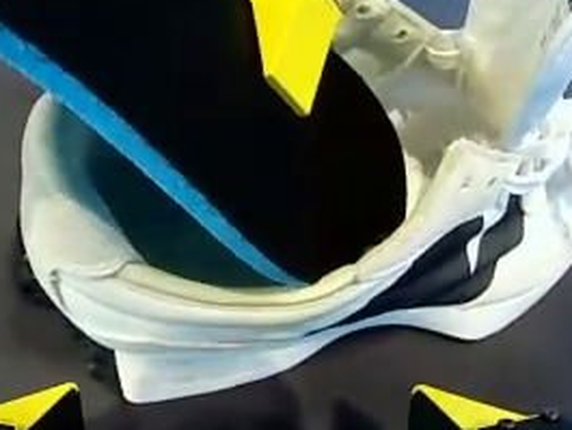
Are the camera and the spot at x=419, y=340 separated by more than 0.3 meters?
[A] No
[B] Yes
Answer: [A] No
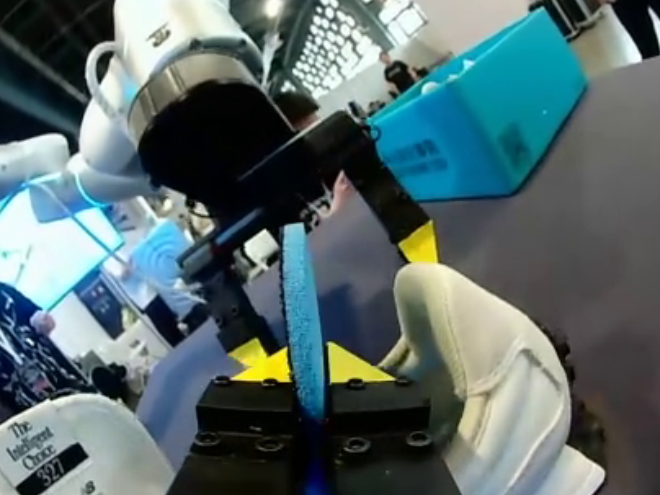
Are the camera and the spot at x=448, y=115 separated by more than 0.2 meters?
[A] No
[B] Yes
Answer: [B] Yes
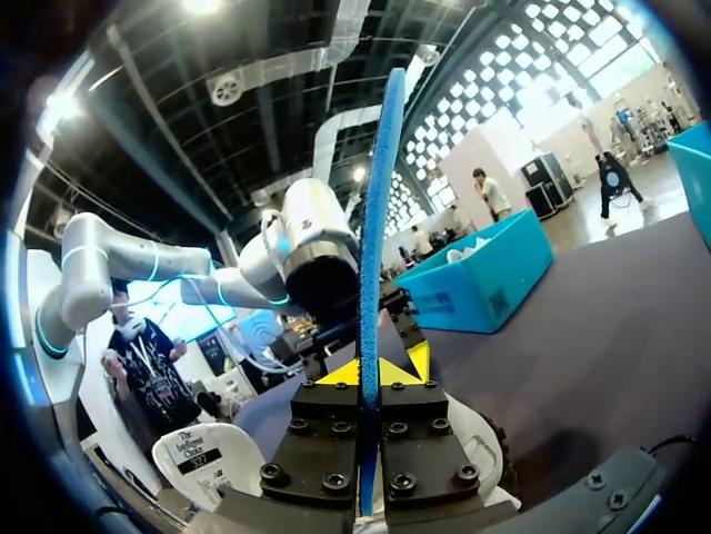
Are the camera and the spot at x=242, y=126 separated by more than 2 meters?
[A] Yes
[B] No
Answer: [A] Yes
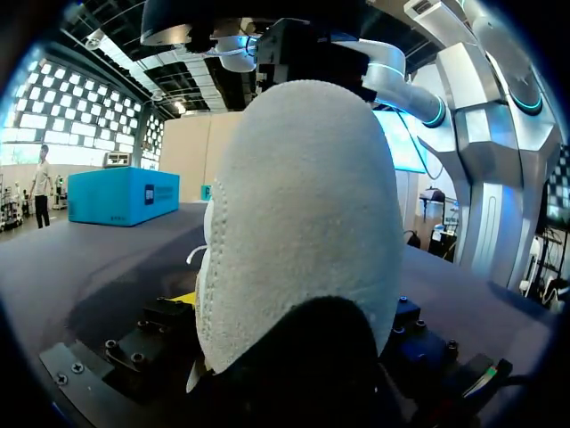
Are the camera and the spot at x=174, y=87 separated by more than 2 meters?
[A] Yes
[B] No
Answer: [A] Yes
